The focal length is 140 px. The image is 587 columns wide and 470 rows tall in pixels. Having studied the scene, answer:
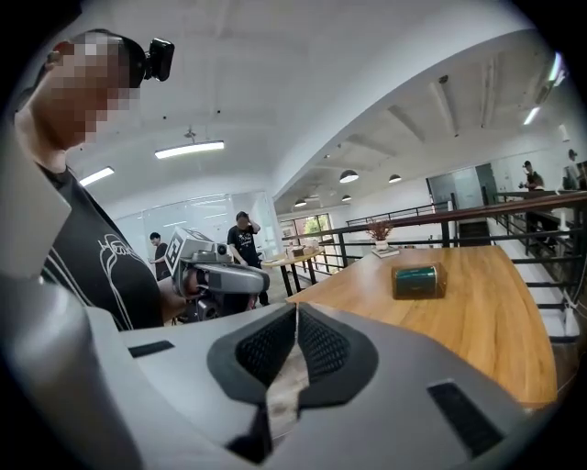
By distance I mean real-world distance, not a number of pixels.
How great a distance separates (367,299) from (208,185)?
12.485ft

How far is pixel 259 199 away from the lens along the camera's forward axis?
3701 millimetres

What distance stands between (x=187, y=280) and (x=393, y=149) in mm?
6665

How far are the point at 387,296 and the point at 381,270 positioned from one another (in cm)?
30.3

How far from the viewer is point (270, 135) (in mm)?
3040

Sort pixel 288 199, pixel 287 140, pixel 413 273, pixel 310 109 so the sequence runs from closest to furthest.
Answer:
1. pixel 413 273
2. pixel 310 109
3. pixel 287 140
4. pixel 288 199

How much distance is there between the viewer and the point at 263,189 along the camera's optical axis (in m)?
3.667

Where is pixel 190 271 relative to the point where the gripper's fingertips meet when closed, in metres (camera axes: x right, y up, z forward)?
(-0.152, -0.004, 0.073)

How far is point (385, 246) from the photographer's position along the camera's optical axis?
104.1 cm

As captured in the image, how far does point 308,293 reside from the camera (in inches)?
29.12

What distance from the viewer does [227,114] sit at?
7.065 feet

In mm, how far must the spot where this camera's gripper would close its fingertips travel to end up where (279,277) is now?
3712

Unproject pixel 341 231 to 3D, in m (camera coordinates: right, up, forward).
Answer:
(0.694, 0.036, 1.970)

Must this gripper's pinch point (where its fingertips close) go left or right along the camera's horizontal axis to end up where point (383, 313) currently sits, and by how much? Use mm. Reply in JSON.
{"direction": "right", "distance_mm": 338}

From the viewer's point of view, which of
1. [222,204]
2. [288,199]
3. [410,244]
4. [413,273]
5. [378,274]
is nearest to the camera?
[413,273]

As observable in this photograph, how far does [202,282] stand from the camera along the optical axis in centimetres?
17.6

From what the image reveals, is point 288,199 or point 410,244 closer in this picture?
point 410,244

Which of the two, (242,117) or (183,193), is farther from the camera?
(183,193)

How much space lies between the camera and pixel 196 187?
2907 millimetres

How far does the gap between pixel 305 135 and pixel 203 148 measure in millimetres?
1826

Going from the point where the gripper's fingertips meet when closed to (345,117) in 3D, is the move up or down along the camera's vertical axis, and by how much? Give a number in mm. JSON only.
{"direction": "up", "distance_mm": 1472}

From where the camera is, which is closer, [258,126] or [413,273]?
[413,273]

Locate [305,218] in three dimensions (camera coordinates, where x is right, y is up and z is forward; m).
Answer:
(0.560, 0.740, 6.648)

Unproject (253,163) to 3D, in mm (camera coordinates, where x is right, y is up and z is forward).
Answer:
(-1121, 1939, 3499)

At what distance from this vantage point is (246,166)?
3.418 m

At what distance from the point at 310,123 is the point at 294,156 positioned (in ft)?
2.329

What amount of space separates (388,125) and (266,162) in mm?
3845
